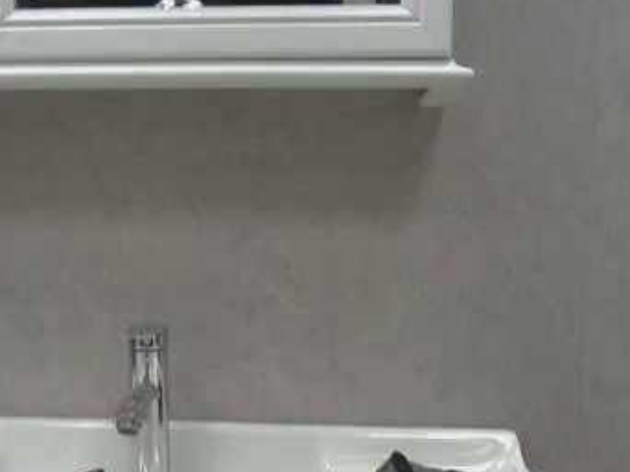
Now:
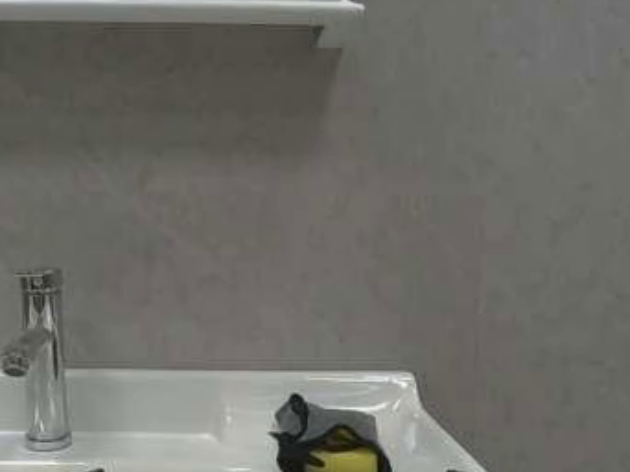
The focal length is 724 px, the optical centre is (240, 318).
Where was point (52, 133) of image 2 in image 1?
[159, 192]
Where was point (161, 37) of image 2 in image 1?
[265, 99]
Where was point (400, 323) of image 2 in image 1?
[502, 380]
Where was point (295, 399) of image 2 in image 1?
[397, 457]
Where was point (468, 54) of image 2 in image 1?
[574, 111]
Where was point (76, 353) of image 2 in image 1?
[179, 405]
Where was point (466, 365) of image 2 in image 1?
[571, 424]
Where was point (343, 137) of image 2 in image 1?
[445, 194]
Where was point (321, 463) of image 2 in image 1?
out of view
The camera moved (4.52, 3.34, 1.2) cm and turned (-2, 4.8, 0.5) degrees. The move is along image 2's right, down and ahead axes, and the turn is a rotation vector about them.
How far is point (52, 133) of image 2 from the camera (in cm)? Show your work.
In image 1: (159, 192)
Lens distortion: small
With the camera's turn undone = (159, 192) rotated by (2, -4.8, -0.5) degrees = (95, 165)
Parallax in x = 95 - 52 = 43 px
Pixels from centre = 95 - 240 = -145 px
Depth = (focal length × move right - pixels from centre × move ahead) / parallax = (724 × 4.52 - (-145) × 1.2) / 43 = (3272.48 - (-174)) / 43 = 3446.48 / 43 = 80.2 cm
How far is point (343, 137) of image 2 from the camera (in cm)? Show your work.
In image 1: (445, 194)
Lens distortion: small
With the camera's turn undone = (445, 194) rotated by (2, -4.8, -0.5) degrees = (381, 169)
Parallax in x = 381 - 343 = 38 px
Pixels from centre = 381 - 240 = 141 px
Depth = (focal length × move right - pixels from centre × move ahead) / parallax = (724 × 4.52 - 141 × 1.2) / 38 = (3272.48 - 169.2) / 38 = 3103.28 / 38 = 81.7 cm
